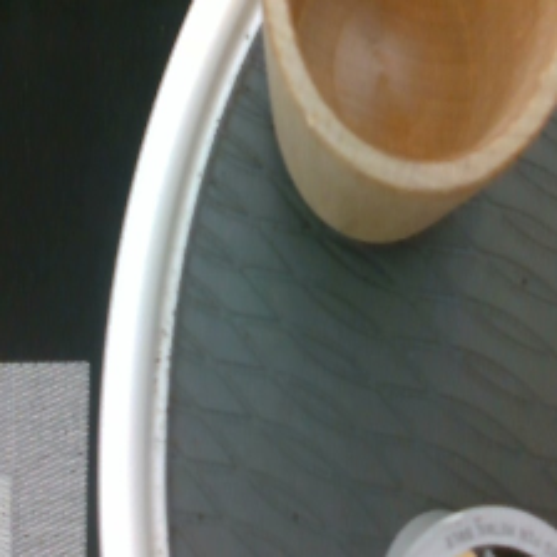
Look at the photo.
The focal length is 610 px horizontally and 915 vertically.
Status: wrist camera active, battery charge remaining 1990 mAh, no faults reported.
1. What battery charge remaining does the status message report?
The status message reports a remaining battery charge of 1990 mAh.
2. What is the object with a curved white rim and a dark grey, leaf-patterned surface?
A round tray
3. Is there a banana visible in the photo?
No, there is not.
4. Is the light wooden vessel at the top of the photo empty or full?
The wooden vessel appears to be empty.
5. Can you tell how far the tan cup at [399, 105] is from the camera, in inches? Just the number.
6.3
